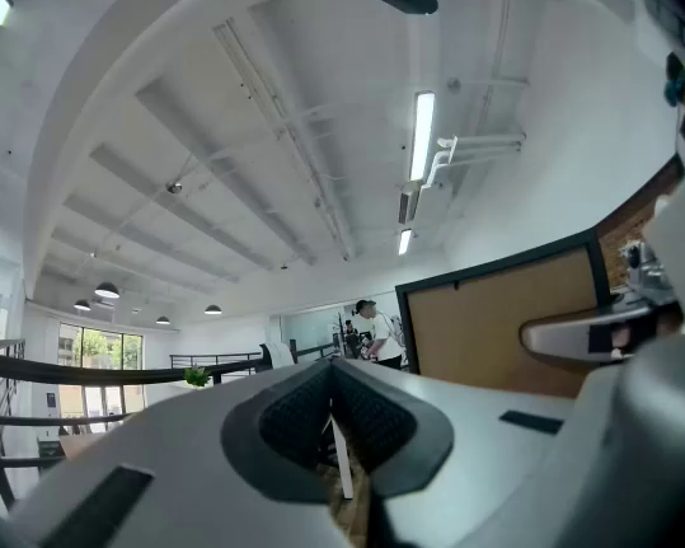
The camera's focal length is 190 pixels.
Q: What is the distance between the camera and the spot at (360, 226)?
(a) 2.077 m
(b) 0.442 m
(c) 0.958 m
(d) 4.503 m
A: d
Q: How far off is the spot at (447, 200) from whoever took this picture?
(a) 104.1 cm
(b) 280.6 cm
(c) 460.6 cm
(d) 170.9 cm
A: b
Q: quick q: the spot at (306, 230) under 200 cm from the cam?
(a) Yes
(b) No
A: b
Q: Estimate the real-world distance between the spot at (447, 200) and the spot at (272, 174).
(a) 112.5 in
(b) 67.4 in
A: a
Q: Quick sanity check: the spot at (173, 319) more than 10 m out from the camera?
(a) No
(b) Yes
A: a
